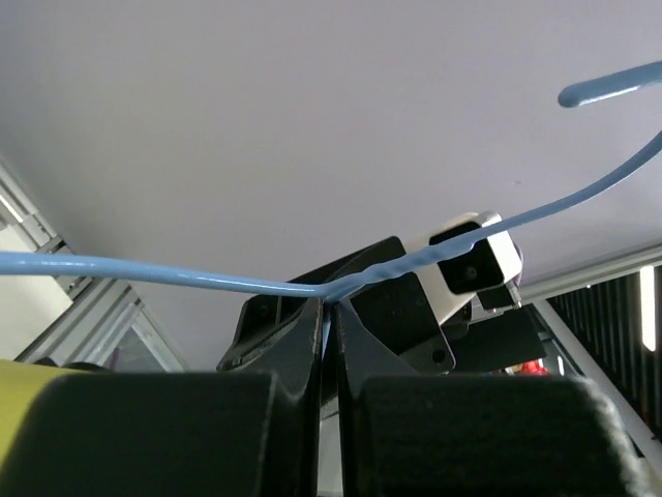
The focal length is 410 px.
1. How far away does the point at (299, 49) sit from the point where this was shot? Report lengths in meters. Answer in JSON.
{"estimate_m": 0.522}
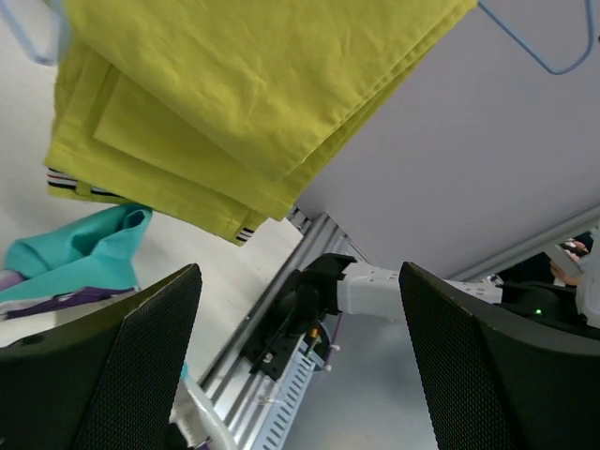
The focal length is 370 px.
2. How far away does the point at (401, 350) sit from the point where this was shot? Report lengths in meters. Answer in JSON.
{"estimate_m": 0.761}
